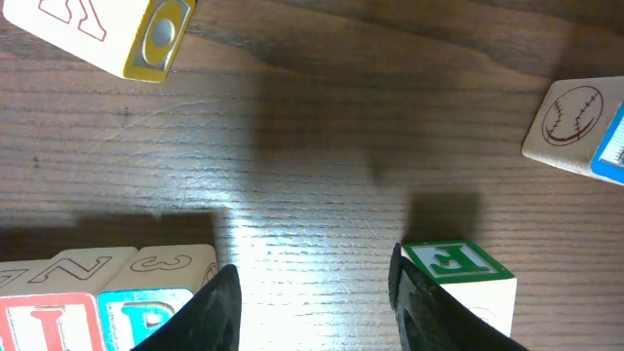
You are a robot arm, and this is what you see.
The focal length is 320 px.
You point straight at the cube at 122,34 after moving 0.046 m to the left and 0.070 m up.
Along the tool axis, the cube at 122,34 sits beyond the tool tip by 0.013 m.
